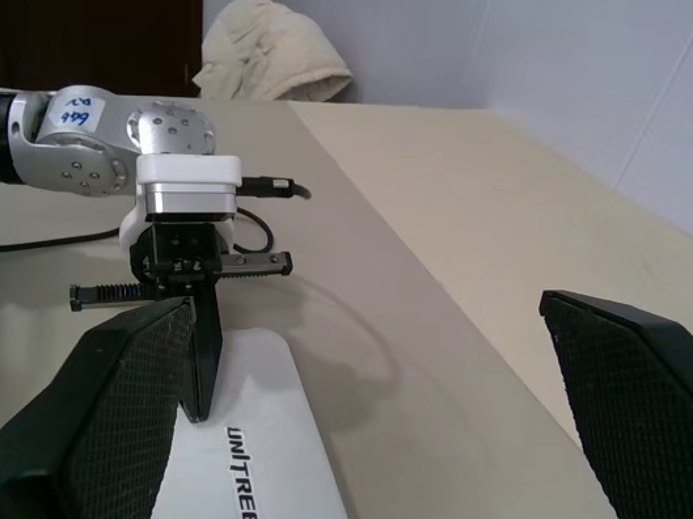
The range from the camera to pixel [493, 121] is 83.6 centimeters.
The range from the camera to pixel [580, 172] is 71.8 centimeters.
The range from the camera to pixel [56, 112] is 30.0 centimeters.
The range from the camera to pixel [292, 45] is 110.3 centimeters.
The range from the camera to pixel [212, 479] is 25.3 centimeters.
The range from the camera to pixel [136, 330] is 7.5 centimeters.
